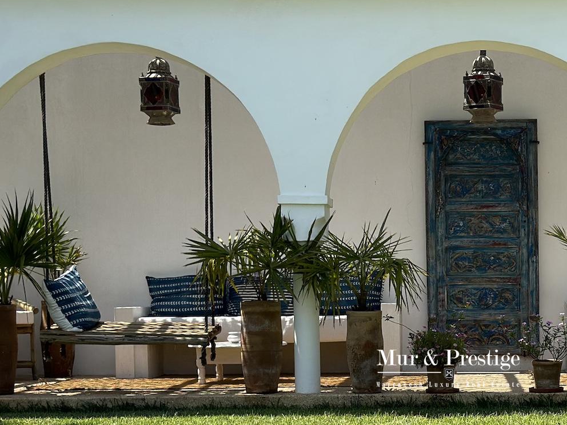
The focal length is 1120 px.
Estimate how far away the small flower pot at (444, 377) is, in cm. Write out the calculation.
Endpoints: (426, 389), (459, 389)
Actual span: about 27.4 cm
Apparent span = 459 - 426 = 33 px
Distance = focal length * actual span / apparent span = 1120 * 27.4 / 33 = 929.9 cm
